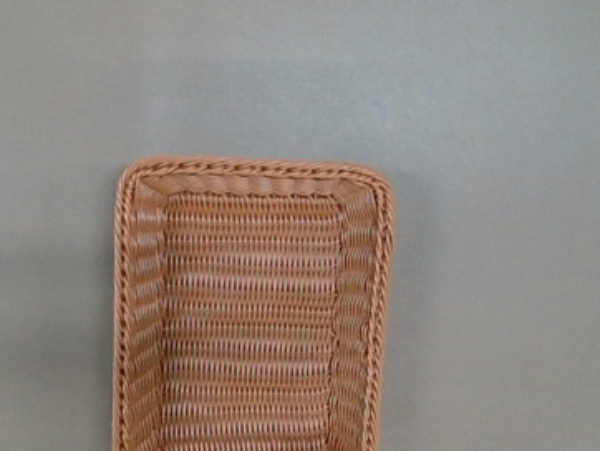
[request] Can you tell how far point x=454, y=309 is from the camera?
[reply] 645 mm
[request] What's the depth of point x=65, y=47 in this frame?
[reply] 592 mm
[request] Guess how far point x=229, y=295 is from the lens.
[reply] 626 mm
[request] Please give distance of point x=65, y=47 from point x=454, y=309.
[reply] 451 mm
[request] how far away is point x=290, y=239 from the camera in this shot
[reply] 624 mm
